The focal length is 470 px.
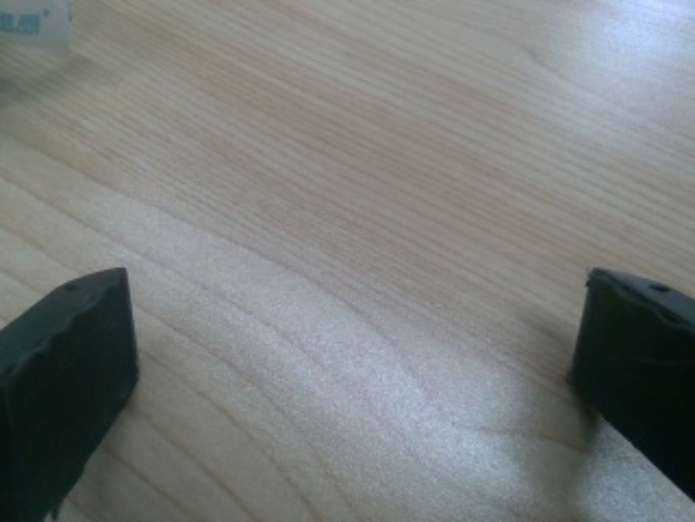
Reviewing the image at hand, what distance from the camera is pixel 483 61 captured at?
0.142 metres

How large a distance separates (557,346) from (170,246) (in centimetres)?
8.9

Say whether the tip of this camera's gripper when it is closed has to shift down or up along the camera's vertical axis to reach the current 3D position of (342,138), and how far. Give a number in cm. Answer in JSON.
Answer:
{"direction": "up", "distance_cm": 3.9}

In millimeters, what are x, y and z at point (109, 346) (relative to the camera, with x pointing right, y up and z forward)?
(-38, -14, 73)

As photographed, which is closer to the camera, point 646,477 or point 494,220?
point 646,477

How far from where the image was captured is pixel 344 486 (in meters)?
0.088

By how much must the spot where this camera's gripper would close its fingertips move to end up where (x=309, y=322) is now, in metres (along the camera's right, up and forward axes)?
(-0.009, -0.007, -0.010)

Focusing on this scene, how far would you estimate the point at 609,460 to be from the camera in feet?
0.309

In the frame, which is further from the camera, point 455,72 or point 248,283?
point 455,72

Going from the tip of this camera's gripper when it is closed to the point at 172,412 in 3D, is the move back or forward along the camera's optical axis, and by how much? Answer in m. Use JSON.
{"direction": "back", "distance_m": 0.021}

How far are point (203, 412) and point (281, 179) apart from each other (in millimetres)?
59

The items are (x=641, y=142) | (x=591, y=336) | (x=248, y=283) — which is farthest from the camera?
(x=641, y=142)

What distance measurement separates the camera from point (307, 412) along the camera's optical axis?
0.308ft

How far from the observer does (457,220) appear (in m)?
0.116

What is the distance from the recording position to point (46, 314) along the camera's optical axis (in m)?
0.064

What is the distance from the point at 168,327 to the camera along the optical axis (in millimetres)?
100

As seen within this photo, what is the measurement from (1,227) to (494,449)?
0.121 meters

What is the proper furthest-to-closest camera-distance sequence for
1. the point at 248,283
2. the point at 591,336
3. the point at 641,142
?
the point at 641,142 > the point at 248,283 > the point at 591,336

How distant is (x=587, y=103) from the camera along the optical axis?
0.449 feet

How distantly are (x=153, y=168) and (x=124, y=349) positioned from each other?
0.058 metres

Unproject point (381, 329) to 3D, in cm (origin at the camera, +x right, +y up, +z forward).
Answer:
(0.7, -1.5, 10.3)

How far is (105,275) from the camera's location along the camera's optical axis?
7.7 cm

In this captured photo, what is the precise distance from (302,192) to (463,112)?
5.2 centimetres

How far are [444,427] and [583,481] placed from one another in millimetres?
27

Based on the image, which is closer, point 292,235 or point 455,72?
point 292,235

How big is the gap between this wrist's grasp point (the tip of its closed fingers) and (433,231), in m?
0.024

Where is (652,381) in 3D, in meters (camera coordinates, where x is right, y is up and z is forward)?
(0.045, -0.018, 0.074)
